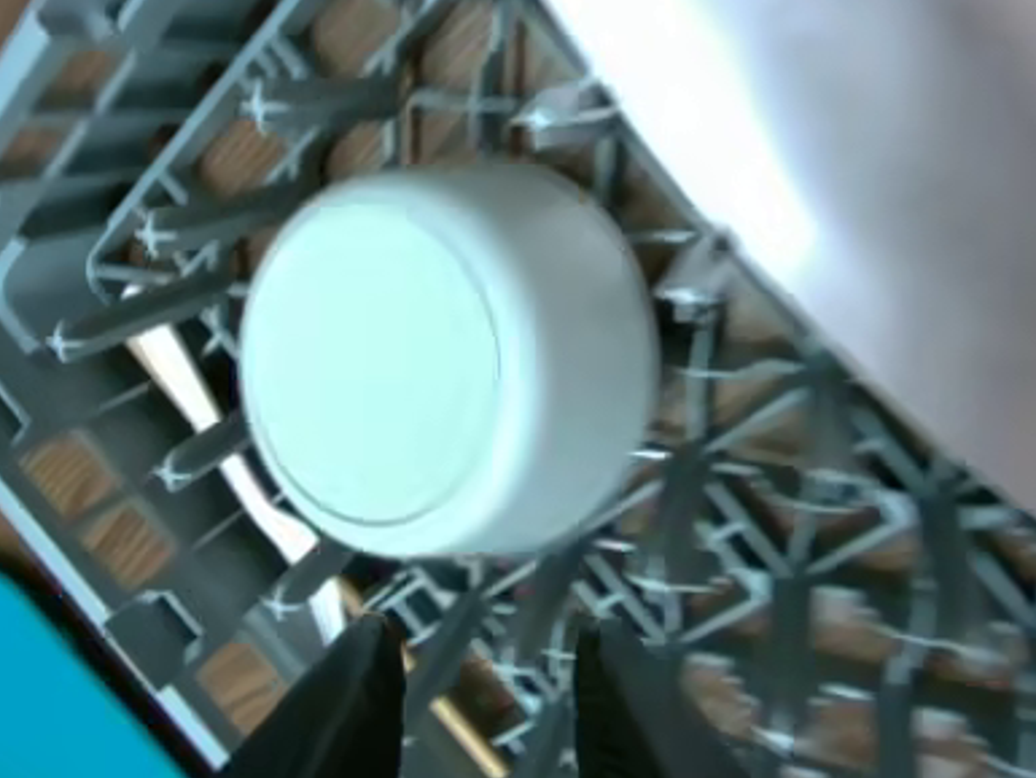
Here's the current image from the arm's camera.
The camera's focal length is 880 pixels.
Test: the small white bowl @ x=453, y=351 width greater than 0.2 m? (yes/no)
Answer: No.
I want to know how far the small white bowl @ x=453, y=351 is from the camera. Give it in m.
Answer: 0.217 m.
